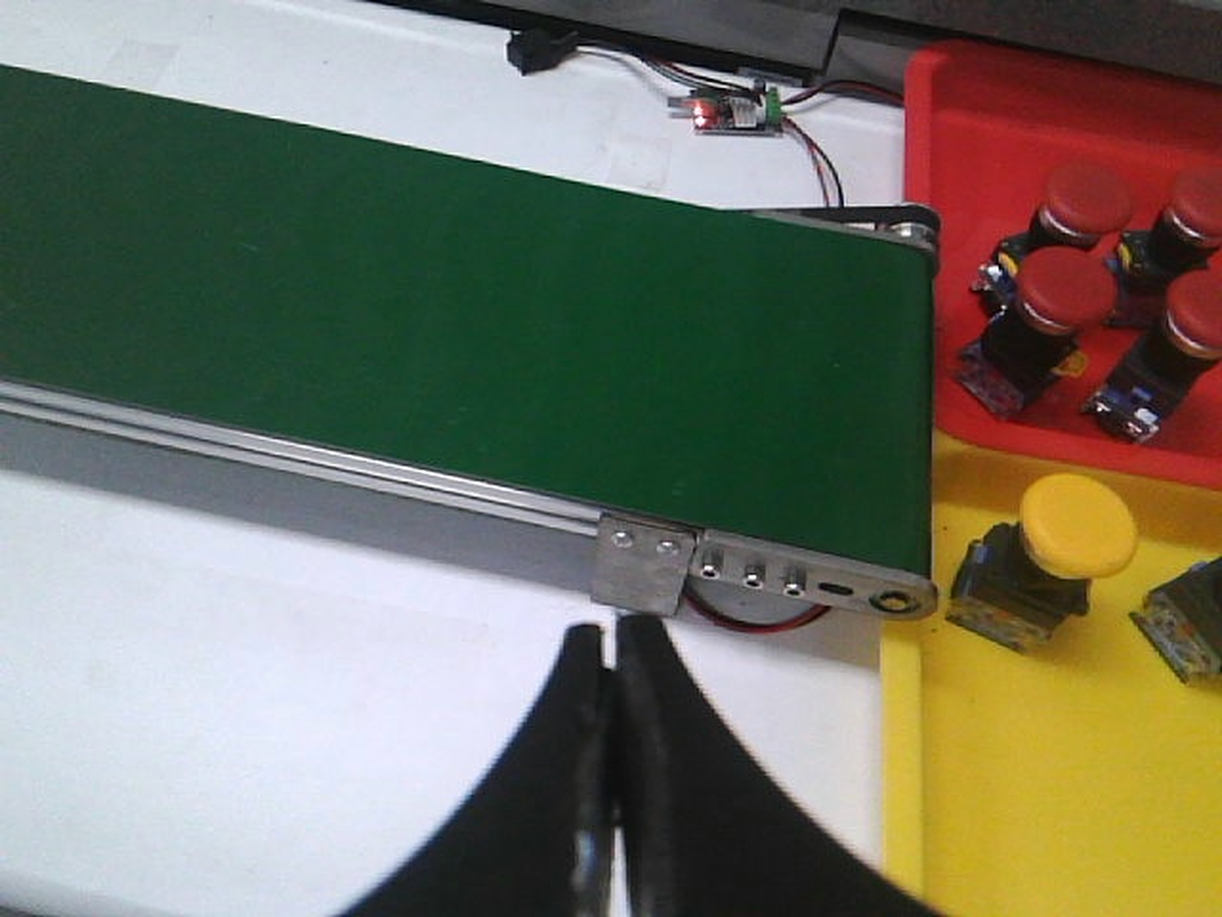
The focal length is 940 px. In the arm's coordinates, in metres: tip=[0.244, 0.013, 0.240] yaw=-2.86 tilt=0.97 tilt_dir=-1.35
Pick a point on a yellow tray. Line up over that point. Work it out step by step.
Yellow tray: pixel (1032, 767)
Spot straight below the gripper: below the picture
Gap right in the picture ~ 0.165 m
Gap up in the picture ~ 0.057 m
Picture right, in the arm's axes = (cos(yaw), sin(yaw)) = (cos(-2.86), sin(-2.86)) = (-0.961, -0.278)
Picture up, in the arm's axes = (-sin(yaw), cos(yaw)) = (0.278, -0.961)
Move = gap right * picture right + gap up * picture up = 0.165 * (-0.961, -0.278) + 0.057 * (0.278, -0.961) = (-0.143, -0.101) m
New position = tip + move = (0.244, 0.013) + (-0.143, -0.101) = (0.101, -0.088) m
Distance to move = sqrt((-0.143)**2 + (-0.101)**2) = 0.175 m
Already lined up (within 0.02 m)? 0.175 >= 0.02, so no
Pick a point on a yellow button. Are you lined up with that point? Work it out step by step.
Yellow button: pixel (1075, 524)
Spot straight below the gripper: below the picture
Gap right in the picture ~ 0.162 m
Gap up in the picture ~ 0.113 m
Picture right, in the arm's axes = (cos(yaw), sin(yaw)) = (cos(-2.86), sin(-2.86)) = (-0.961, -0.278)
Picture up, in the arm's axes = (-sin(yaw), cos(yaw)) = (0.278, -0.961)
Move = gap right * picture right + gap up * picture up = 0.162 * (-0.961, -0.278) + 0.113 * (0.278, -0.961) = (-0.124, -0.154) m
New position = tip + move = (0.244, 0.013) + (-0.124, -0.154) = (0.120, -0.141) m
Distance to move = sqrt((-0.124)**2 + (-0.154)**2) = 0.198 m
Lined up (within 0.02 m)? 0.198 >= 0.02, so no
